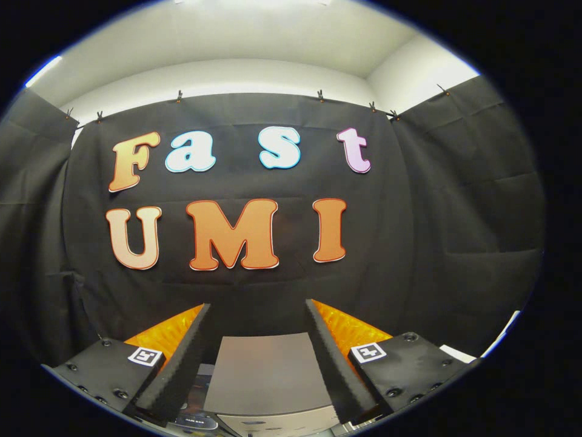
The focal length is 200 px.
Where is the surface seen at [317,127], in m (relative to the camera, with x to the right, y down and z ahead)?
(0.147, -0.512, 0.888)

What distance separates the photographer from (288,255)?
2.542 feet

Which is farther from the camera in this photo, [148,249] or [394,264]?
[394,264]

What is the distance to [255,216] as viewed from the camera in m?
0.76

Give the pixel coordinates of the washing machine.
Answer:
(265,388)

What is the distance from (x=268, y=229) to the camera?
0.76 metres

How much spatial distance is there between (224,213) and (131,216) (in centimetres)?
43.5

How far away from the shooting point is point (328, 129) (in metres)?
0.90

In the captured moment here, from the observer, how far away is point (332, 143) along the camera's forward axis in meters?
0.88

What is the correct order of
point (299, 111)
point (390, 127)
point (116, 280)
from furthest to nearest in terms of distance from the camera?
point (390, 127) > point (299, 111) > point (116, 280)

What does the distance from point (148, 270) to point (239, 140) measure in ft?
2.54

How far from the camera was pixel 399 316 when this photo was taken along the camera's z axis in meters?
0.86

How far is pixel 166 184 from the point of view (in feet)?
2.33

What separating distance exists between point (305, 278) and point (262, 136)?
0.73m

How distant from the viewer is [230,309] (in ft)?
2.35

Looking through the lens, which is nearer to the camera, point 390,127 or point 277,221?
point 277,221

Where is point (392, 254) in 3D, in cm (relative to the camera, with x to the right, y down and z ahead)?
(50.5, 18.9, 87.3)

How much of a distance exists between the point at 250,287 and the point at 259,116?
0.90 meters
